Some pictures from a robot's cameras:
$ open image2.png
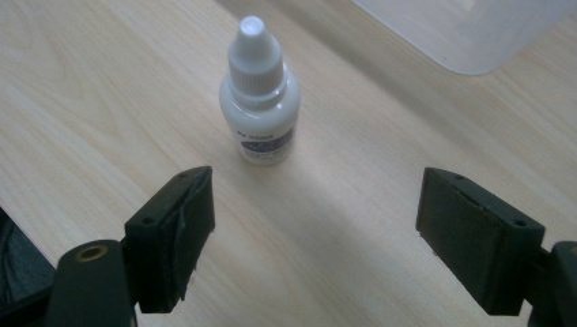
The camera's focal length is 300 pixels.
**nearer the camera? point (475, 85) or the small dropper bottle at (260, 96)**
The small dropper bottle at (260, 96).

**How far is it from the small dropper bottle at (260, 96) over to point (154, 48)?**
109 mm.

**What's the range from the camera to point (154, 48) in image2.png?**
168 mm.

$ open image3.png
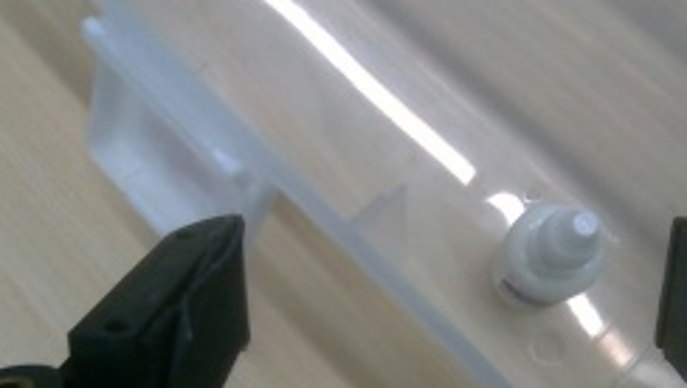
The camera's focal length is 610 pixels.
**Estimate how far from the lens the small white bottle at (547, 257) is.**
172 mm.

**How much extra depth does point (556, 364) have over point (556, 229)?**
62 mm.

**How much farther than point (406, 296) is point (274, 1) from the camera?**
43 mm.

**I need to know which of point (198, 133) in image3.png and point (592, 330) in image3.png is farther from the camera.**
Point (592, 330) in image3.png.

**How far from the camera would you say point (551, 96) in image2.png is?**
169 mm.

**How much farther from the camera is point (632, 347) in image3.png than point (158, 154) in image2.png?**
72 mm.

